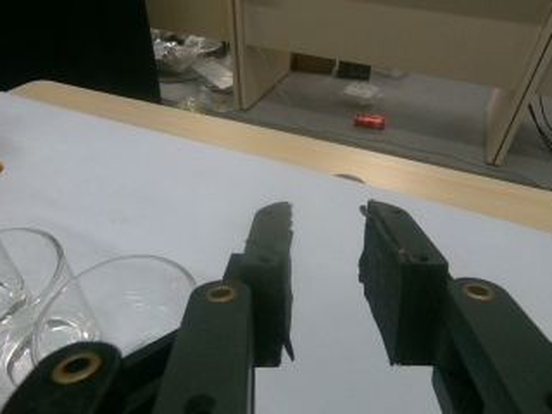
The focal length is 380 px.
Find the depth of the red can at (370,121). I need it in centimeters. 176.6
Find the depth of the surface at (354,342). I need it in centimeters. 25.3
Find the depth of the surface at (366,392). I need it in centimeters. 22.8
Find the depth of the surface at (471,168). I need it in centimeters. 154.9
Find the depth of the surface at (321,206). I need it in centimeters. 35.6
